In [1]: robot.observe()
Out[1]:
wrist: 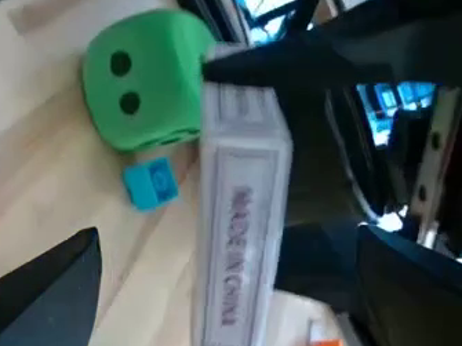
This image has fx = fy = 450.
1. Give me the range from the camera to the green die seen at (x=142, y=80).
285 mm
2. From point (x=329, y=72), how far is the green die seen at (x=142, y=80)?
182 mm
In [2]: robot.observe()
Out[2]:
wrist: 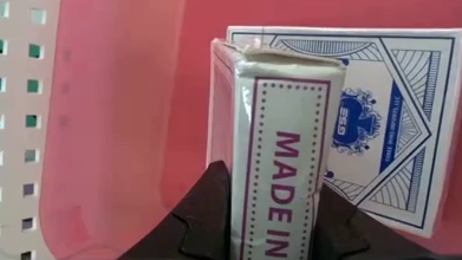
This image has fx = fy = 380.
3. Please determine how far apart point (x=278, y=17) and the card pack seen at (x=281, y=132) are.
119 mm
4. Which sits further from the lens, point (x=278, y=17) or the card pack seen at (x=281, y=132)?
point (x=278, y=17)
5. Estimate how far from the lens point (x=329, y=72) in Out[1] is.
127 mm
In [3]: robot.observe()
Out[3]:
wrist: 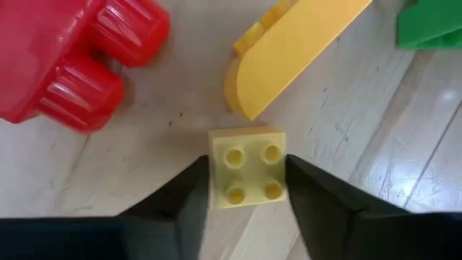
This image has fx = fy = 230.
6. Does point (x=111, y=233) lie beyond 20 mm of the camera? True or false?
true
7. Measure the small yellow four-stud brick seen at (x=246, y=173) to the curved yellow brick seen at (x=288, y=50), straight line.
52 mm
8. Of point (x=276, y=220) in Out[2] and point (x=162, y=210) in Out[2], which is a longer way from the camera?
point (x=162, y=210) in Out[2]
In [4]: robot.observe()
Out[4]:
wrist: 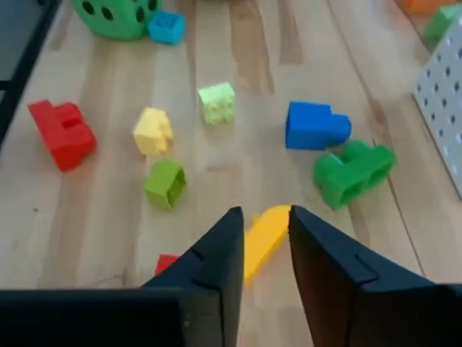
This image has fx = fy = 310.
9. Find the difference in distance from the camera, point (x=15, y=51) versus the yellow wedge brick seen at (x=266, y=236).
160 mm
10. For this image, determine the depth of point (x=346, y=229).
257 mm
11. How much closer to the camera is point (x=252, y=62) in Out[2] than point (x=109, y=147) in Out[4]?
244 mm
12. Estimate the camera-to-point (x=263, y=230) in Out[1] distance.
109 mm
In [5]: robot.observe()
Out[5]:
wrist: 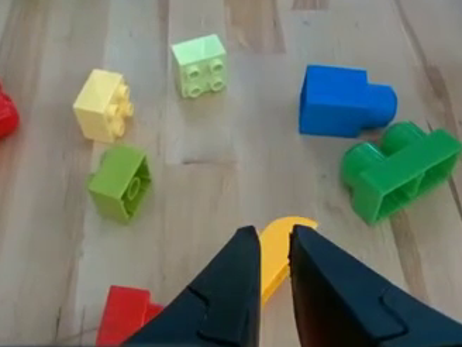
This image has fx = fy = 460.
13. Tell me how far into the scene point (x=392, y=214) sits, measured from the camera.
270 mm
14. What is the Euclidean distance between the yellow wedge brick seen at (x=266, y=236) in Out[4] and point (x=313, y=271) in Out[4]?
145 mm
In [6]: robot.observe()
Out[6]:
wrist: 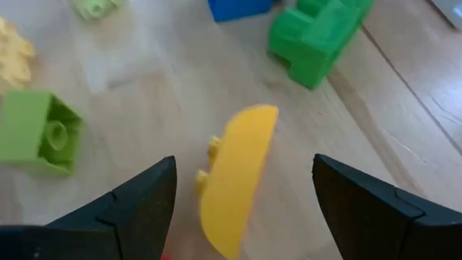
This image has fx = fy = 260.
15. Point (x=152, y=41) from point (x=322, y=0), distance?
105 mm
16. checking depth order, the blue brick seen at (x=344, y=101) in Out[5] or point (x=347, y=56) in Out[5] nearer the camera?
the blue brick seen at (x=344, y=101) in Out[5]
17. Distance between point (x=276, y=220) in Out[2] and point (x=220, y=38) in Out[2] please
133 mm
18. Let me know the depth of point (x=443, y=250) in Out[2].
134 mm
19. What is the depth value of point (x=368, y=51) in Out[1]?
124 mm
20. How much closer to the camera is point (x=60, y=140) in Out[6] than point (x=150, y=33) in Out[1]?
159 mm
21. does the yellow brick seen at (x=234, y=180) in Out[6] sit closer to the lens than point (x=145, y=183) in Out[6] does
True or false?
false
